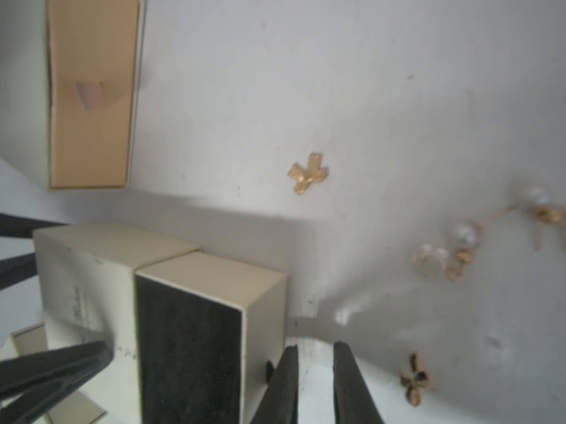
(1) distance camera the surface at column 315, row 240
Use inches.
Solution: About 3.8 inches.
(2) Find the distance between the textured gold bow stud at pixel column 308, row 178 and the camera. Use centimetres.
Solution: About 9.6 centimetres.
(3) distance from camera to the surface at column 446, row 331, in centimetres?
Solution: About 8.0 centimetres.
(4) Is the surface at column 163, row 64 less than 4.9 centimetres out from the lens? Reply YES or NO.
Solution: NO.
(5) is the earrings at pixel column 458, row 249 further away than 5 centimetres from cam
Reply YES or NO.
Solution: YES.
